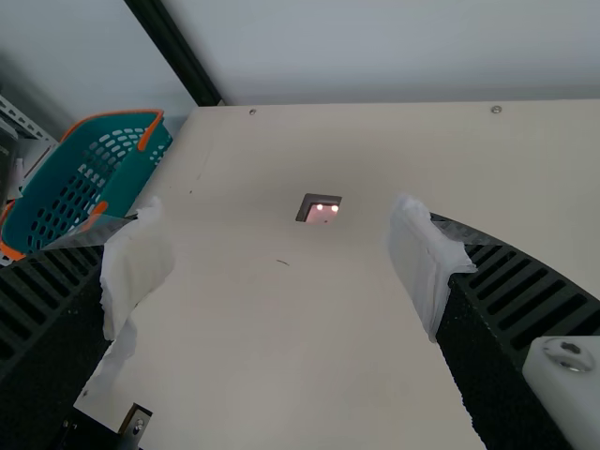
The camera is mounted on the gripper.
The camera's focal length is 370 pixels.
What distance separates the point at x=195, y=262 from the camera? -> approx. 58.8 cm
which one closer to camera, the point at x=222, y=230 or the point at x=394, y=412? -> the point at x=394, y=412
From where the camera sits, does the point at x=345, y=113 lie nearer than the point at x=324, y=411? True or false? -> false
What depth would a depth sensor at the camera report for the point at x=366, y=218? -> approx. 52.0 cm
